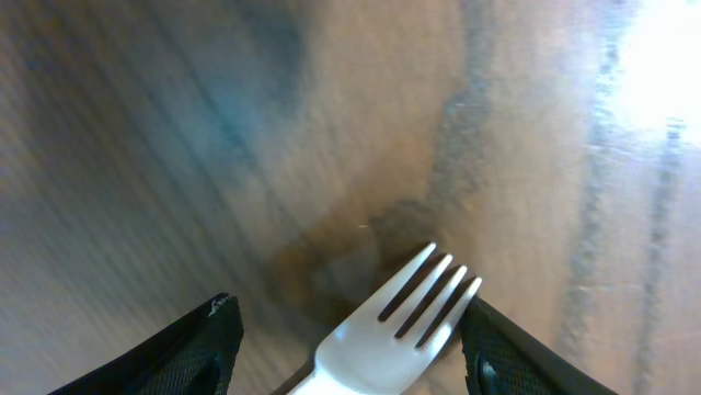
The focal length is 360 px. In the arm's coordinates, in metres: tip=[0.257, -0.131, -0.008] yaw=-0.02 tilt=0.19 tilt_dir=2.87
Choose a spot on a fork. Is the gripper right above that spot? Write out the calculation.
Fork: pixel (395, 328)
Where the gripper would land: (346, 326)
Gap right in the image ≈ 0.013 m
Gap up in the image ≈ 0.000 m
Image right, in the arm's axes = (cos(yaw), sin(yaw)) = (cos(-0.02), sin(-0.02)) = (1.000, -0.020)
Image up, in the arm's axes = (-sin(yaw), cos(yaw)) = (0.020, 1.000)
Move = gap right × image right + gap up × image up = 0.013 × (1.000, -0.020) + 0.000 × (0.020, 1.000) = (0.013, 0.000) m
Target = tip + move = (0.257, -0.131) + (0.013, 0.000) = (0.270, -0.131) m
Length of the move = √(0.013² + 0.000²) = 0.013 m
Lined up (within 0.02 m)? 0.013 < 0.02, so yes
